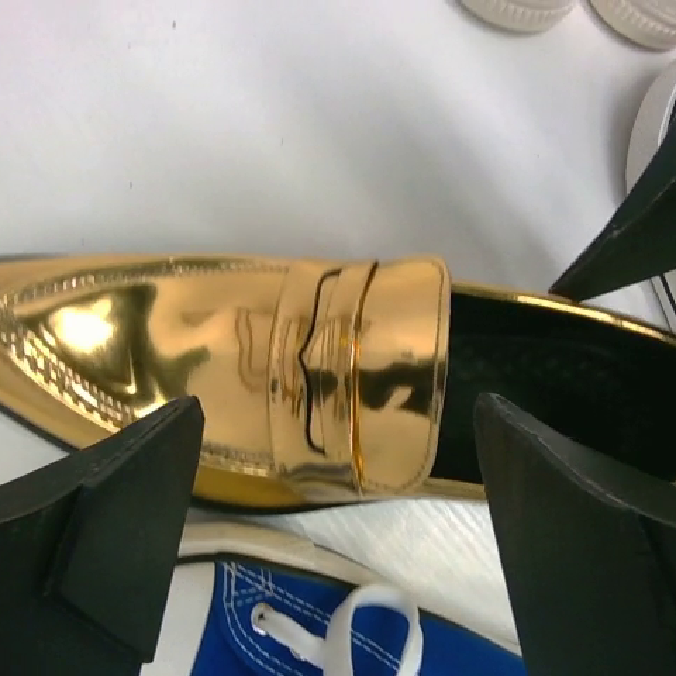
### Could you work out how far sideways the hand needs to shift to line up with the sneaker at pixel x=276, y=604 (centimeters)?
2.1 centimetres to the left.

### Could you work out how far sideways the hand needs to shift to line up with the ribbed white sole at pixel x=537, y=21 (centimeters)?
10.8 centimetres to the right.

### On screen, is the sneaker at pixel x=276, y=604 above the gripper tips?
No.

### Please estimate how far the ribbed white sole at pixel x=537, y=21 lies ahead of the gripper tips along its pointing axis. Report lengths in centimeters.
About 24.0 centimetres along the axis.

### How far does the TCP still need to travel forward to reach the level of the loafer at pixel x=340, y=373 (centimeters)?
Roughly 1.8 centimetres.

